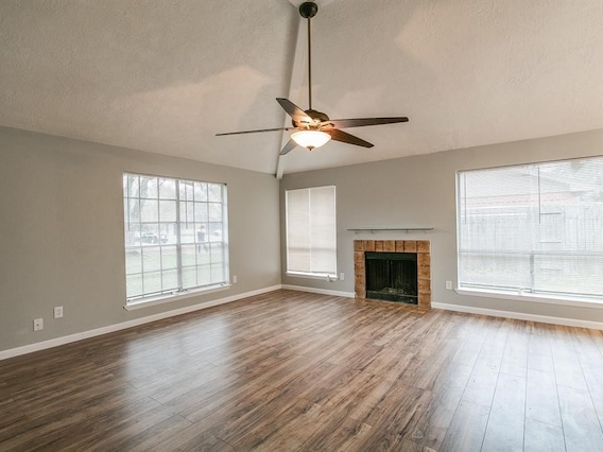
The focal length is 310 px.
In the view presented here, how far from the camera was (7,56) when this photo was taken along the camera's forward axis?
2668 millimetres

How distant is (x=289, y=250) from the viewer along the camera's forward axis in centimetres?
651

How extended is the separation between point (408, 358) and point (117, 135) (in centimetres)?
433

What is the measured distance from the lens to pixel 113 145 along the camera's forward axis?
13.3 ft

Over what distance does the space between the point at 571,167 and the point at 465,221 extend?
1.41m

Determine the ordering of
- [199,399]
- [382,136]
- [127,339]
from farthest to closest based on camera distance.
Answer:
[382,136] > [127,339] > [199,399]

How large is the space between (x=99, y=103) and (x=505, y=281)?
5712mm

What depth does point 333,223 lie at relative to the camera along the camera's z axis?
592 centimetres

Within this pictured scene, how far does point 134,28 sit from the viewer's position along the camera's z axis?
276 cm

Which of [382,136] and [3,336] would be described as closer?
[3,336]

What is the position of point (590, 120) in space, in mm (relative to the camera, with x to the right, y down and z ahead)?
(3487, -1273, 3679)

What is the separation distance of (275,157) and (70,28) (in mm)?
3548

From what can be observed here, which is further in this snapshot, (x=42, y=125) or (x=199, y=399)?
(x=42, y=125)

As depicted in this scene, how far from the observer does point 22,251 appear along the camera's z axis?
3.34 meters

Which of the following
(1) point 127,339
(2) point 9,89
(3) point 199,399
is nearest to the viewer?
(3) point 199,399

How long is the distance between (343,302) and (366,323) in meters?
1.13

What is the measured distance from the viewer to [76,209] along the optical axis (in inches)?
147

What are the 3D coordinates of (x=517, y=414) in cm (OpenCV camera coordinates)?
(151, 132, 214)

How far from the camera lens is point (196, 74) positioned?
11.2 feet

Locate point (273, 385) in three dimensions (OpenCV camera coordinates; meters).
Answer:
(-0.24, 1.35, 2.58)

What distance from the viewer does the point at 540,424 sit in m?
2.02

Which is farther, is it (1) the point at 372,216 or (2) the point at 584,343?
(1) the point at 372,216

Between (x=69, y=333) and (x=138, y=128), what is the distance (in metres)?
2.65
